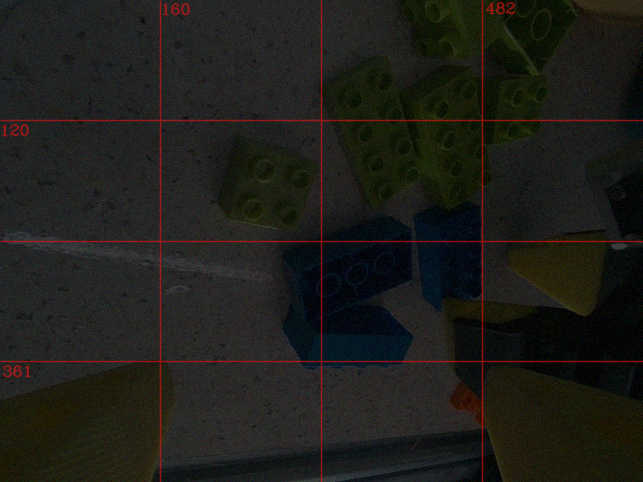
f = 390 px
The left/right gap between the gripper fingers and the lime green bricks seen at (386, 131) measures 2.6 cm right.
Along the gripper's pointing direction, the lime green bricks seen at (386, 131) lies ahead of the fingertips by 11.7 cm.
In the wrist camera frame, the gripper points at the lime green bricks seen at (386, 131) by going up.
